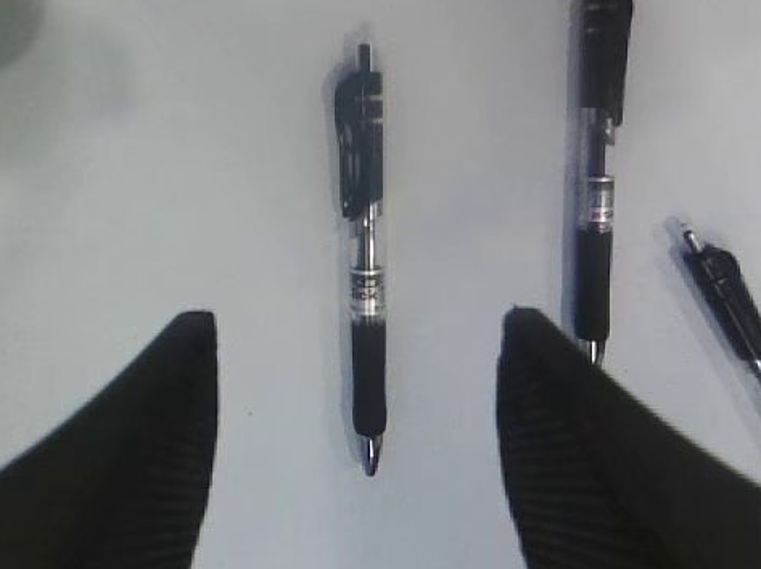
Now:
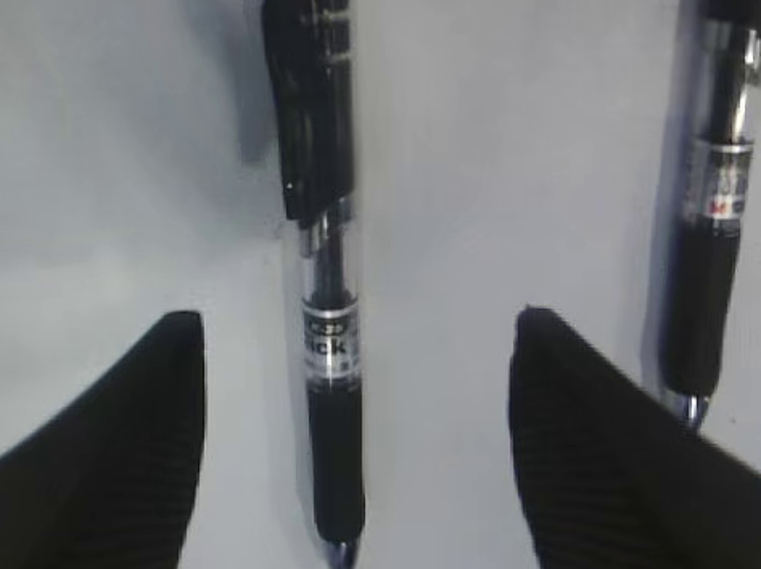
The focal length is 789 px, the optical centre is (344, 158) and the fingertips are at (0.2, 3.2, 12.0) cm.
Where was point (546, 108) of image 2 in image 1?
[495, 157]
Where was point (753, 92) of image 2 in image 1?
[610, 149]
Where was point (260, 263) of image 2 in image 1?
[322, 246]
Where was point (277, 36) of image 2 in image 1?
[341, 109]
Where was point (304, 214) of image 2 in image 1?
[353, 213]
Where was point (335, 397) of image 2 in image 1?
[369, 330]
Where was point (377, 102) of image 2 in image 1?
[397, 150]
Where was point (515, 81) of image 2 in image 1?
[477, 140]
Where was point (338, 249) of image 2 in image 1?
[373, 233]
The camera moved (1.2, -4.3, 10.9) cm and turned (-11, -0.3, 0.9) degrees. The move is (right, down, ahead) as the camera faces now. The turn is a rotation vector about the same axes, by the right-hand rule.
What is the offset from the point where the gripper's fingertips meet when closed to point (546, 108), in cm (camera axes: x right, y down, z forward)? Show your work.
In image 1: (495, 157)
Lens distortion: small
Corrected for the turn = (495, 157) rotated by (11, 0.3, -0.9) degrees = (501, 1)
Shift in y = 1 - 108 = -107 px
Pixels from centre = 1 - 158 = -157 px
Depth = (focal length · move down - pixels from centre · move ahead) / shift = (789 · (-4.3) - (-157) · 10.9) / (-107) = (-3392.7 - (-1711.3)) / (-107) = -1681.4 / (-107) = 15.7 cm
Right of the camera = (x - centre x) · depth / focal length = (546 - 344) · 15.7 / 789 = 4.0 cm
Down from the camera = (y - centre y) · depth / focal length = (108 - 158) · 15.7 / 789 = -1.0 cm
From the fingertips = (right, down, depth) - fingertips = (4.0, -1.0, 15.7) - (0.2, 3.2, 12.0) = (3.8, -4.2, 3.7) cm
Is that point where the fingertips would close? no
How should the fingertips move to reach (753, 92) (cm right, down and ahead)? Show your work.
In image 1: (610, 149)
Lens distortion: small
Corrected for the turn = (610, 149) rotated by (11, 0.3, -0.9) degrees = (619, -9)
Shift in x = 619 - 753 = -134 px
Pixels from centre = 619 - 344 = 275 px
Depth = (focal length · move right - pixels from centre · move ahead) / shift = (789 · 1.2 - 275 · 10.9) / (-134) = (946.8 - 2997.5) / (-134) = -2050.7 / (-134) = 15.3 cm
Right of the camera = (x - centre x) · depth / focal length = (753 - 344) · 15.3 / 789 = 7.9 cm
Down from the camera = (y - centre y) · depth / focal length = (92 - 158) · 15.3 / 789 = -1.3 cm
From the fingertips = (right, down, depth) - fingertips = (7.9, -1.3, 15.3) - (0.2, 3.2, 12.0) = (7.7, -4.5, 3.3) cm
Is that point where the fingertips would close? no
